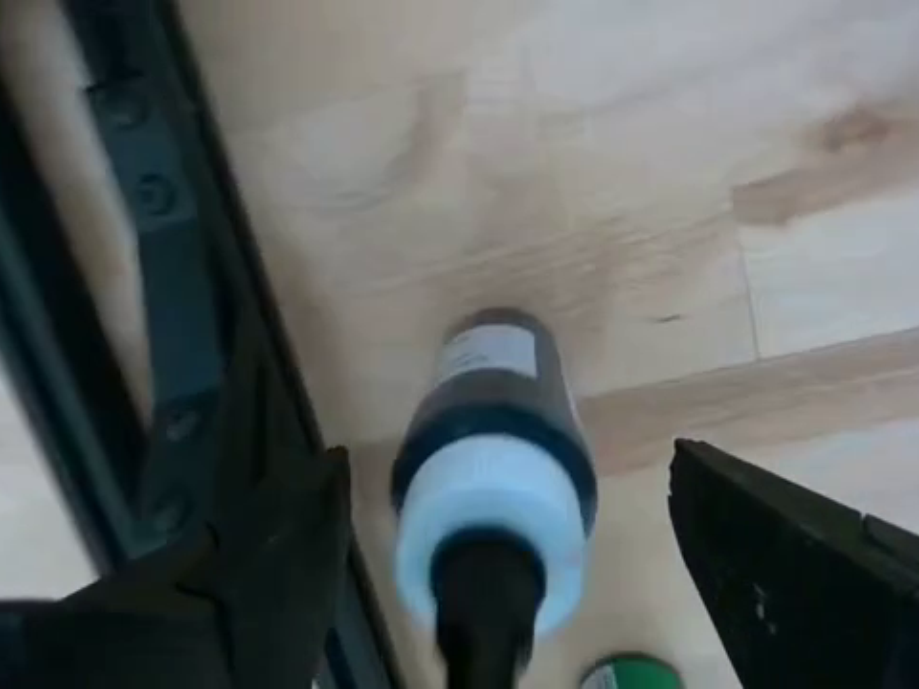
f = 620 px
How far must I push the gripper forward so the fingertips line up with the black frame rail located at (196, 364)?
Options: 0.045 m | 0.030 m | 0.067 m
0.045 m
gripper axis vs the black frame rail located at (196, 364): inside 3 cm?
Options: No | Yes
No
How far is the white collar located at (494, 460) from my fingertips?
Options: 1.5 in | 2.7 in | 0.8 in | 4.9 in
0.8 in
